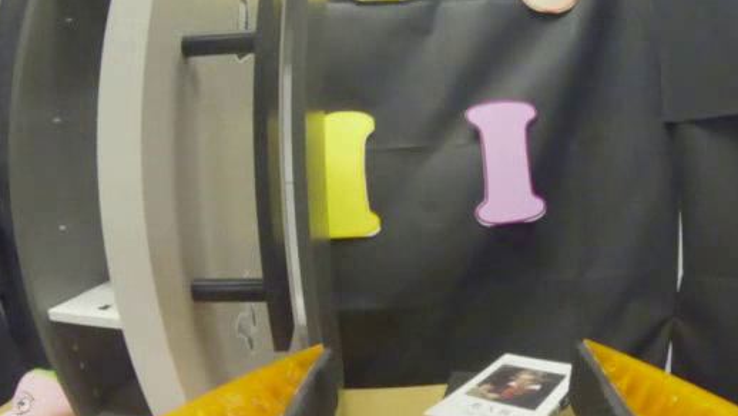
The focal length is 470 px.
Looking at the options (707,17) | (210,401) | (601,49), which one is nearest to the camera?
(210,401)

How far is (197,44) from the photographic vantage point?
0.139 metres

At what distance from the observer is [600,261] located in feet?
2.997

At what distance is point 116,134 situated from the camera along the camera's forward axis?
11.2cm

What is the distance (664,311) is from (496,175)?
0.563 m

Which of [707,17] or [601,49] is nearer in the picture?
[707,17]

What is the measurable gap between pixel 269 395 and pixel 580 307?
96.9 centimetres

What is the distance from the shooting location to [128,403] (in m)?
0.539

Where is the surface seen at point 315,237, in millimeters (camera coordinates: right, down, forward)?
(-63, 39, 529)

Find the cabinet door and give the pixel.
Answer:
(181, 126)

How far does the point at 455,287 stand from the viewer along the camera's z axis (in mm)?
931

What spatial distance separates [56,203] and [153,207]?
498 mm

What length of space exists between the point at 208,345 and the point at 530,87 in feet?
3.048

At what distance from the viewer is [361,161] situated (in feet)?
3.021

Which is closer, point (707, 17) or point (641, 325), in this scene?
point (707, 17)

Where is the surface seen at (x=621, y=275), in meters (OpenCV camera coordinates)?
(0.562, 0.184, 0.899)

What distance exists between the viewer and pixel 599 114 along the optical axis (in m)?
0.892

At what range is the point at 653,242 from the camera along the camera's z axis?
0.873 metres
